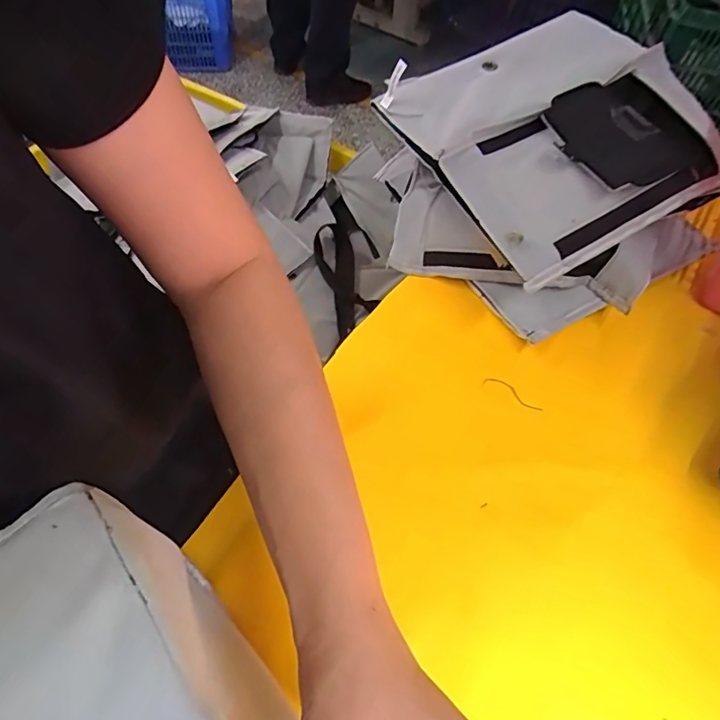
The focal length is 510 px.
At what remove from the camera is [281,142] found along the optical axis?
102.0cm

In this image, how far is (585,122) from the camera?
374mm

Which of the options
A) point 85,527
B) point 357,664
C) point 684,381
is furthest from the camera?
point 684,381

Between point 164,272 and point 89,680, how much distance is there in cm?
19.7

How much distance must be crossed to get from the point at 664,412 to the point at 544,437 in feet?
0.336

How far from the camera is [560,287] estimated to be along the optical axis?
1.374 feet

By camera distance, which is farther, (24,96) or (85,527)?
(85,527)

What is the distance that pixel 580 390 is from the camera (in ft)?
1.312

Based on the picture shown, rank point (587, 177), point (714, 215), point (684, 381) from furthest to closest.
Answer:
point (714, 215) → point (684, 381) → point (587, 177)

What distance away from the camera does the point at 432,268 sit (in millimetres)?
461

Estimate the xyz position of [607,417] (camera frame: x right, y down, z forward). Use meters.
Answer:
(0.191, 0.044, 0.391)

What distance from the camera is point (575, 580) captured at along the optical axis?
0.332 metres

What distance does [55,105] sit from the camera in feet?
0.644

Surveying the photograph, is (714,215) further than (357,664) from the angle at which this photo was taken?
Yes

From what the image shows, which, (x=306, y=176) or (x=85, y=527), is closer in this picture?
(x=85, y=527)

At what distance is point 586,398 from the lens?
396 mm

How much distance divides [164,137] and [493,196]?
248 mm

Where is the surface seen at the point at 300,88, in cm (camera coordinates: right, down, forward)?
(-21.3, -97.6, 180.8)

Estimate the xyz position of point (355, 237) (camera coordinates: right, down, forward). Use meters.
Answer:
(-0.009, -0.248, 1.016)

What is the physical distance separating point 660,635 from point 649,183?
293 millimetres

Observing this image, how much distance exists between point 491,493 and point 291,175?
2.825 ft

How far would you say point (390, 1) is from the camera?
6.392 feet

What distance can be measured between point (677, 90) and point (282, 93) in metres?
1.725
